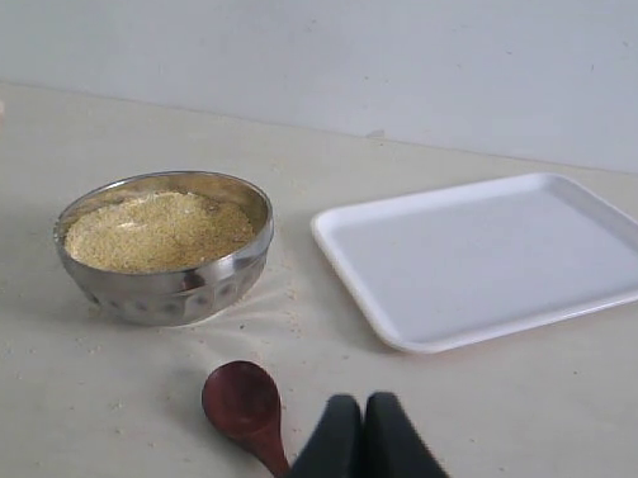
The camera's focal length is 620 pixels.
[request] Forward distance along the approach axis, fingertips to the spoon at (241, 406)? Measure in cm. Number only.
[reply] 20.5
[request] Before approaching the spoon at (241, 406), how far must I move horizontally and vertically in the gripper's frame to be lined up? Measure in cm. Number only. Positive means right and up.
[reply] [-6.9, -12.4]
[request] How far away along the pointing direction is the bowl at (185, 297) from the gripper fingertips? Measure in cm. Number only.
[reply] 24.5
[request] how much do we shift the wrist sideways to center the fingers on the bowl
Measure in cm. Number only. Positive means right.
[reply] -10.5
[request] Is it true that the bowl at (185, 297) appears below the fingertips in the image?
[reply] no
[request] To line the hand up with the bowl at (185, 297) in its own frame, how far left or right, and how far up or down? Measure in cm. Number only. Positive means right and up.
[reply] [-10.5, -7.3]
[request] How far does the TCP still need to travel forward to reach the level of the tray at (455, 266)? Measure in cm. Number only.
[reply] 35.3
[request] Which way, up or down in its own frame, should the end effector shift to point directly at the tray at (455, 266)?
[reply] down
